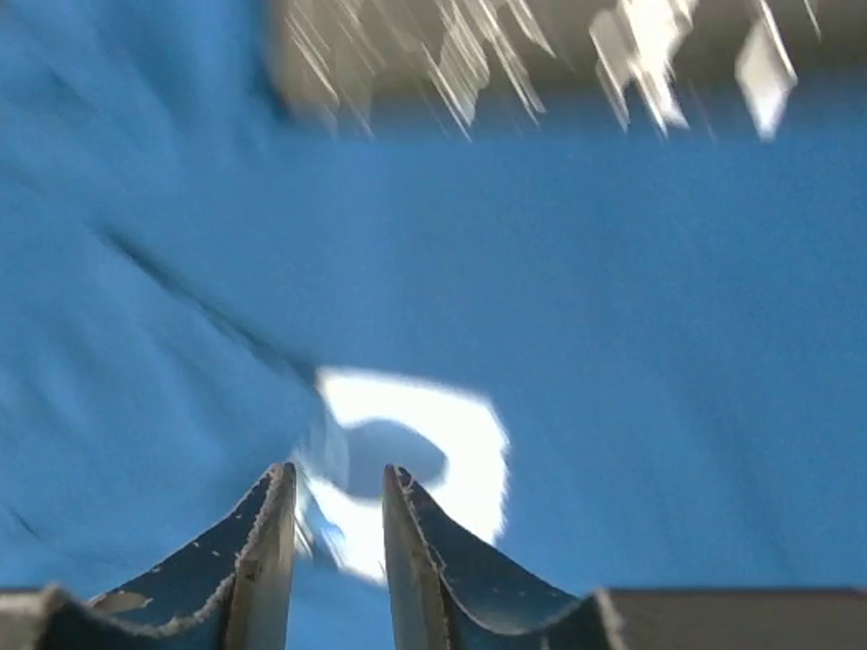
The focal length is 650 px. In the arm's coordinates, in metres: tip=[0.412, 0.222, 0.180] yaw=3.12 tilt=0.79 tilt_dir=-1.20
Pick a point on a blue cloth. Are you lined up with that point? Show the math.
Blue cloth: at (174, 248)
Going straight down, the gripper lands at: (471, 384)
Error right in the image ≈ -0.154 m
Error up in the image ≈ 0.067 m
Image right, in the arm's axes = (cos(yaw), sin(yaw)) = (cos(3.12), sin(3.12)) = (-1.000, 0.022)
Image up, in the arm's axes = (-sin(yaw), cos(yaw)) = (-0.022, -1.000)
Move = error right × image right + error up × image up = -0.154 × (-1.000, 0.022) + 0.067 × (-0.022, -1.000) = (0.153, -0.070) m
Goal = tip + move = (0.412, 0.222) + (0.153, -0.070) = (0.565, 0.152) m
Length of the move = √(0.153² + (-0.070)²) = 0.168 m
Lined up (within 0.02 m)? 0.168 ≥ 0.02, so no
